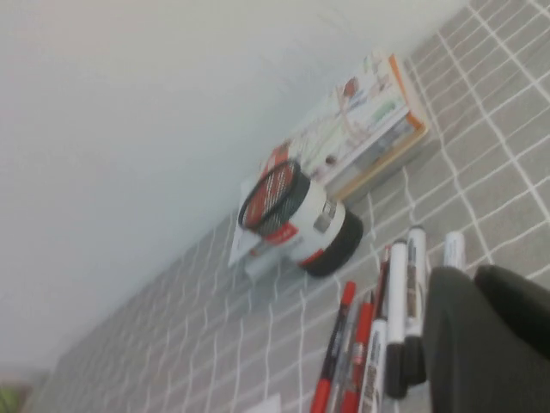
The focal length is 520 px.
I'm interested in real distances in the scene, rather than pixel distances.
Prompt: How much is the distance from pixel (x=146, y=325) to pixel (x=90, y=53)? Round it. Reply in plain English.
Response: The Euclidean distance from pixel (x=146, y=325) to pixel (x=90, y=53) measures 0.46 m.

Prompt: What distance is pixel (x=163, y=115) from the camera at? Round it. Reply in plain English.
Response: The distance from the camera to pixel (x=163, y=115) is 0.83 m.

Prompt: Does pixel (x=284, y=36) appear deeper in the image than pixel (x=101, y=261)? True or false?
Response: False

Prompt: If I'm looking through this camera, how far away is pixel (x=146, y=325)? Round it. Reply in plain English.
Response: The estimated depth of pixel (x=146, y=325) from the camera is 0.91 m.

Prompt: Need the farther of pixel (x=157, y=46) and pixel (x=548, y=93) from the camera. Reply in plain English.
Response: As for pixel (x=157, y=46) and pixel (x=548, y=93), the farther away is pixel (x=157, y=46).

Prompt: Tell me if pixel (x=90, y=53) is nearer to the camera than 1.9 m. True or false?
Response: True

Prompt: Estimate how far pixel (x=284, y=36) lies from pixel (x=548, y=93) in the physical scene. Round it. Reply in plain English.
Response: The real-world distance between pixel (x=548, y=93) and pixel (x=284, y=36) is approximately 0.39 m.

Prompt: I'd like to know the distance between pixel (x=157, y=46) and pixel (x=163, y=115). Round it. Reply in plain English.
Response: The distance separating pixel (x=157, y=46) and pixel (x=163, y=115) is roughly 0.11 m.

